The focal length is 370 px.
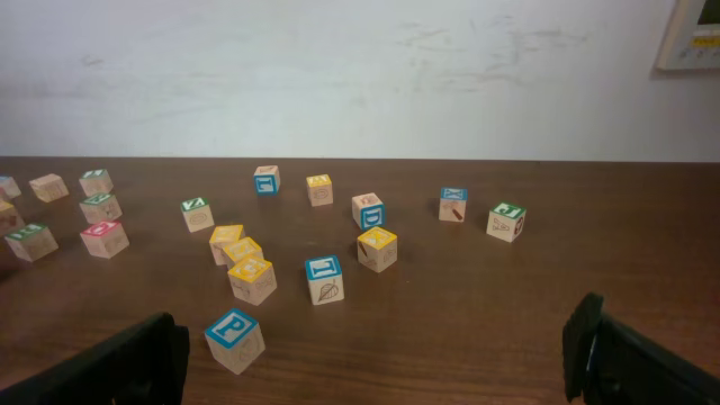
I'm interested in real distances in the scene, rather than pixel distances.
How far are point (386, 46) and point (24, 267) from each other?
53.2 cm

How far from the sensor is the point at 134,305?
0.346 metres

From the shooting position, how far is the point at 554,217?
44.3 centimetres

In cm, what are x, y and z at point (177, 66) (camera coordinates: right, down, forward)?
(-29.5, -22.1, 59.5)

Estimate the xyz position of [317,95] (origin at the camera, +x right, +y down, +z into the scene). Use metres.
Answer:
(-0.063, -0.171, 0.588)

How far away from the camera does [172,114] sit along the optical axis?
639 mm

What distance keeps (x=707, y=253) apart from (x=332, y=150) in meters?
0.501

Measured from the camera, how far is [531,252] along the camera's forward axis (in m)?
0.386

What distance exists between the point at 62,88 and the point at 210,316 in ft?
1.925

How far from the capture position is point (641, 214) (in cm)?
43.9

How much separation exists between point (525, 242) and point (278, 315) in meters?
0.274

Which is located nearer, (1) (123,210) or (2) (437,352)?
(2) (437,352)

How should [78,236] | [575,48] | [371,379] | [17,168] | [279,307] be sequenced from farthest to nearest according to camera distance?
[17,168] > [575,48] > [78,236] > [279,307] > [371,379]

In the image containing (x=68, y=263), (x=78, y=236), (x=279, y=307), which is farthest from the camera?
(x=78, y=236)

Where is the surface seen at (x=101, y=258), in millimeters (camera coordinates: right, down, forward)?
(-292, 65, 414)

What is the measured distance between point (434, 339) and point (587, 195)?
0.333m

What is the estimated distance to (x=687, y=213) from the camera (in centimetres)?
43.7

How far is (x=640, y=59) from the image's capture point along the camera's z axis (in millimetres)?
499

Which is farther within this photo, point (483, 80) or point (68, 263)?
point (483, 80)

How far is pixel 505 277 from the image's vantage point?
13.98 inches

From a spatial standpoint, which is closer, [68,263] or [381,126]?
[68,263]

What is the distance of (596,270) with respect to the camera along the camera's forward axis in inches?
14.08

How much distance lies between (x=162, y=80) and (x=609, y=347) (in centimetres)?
69.5
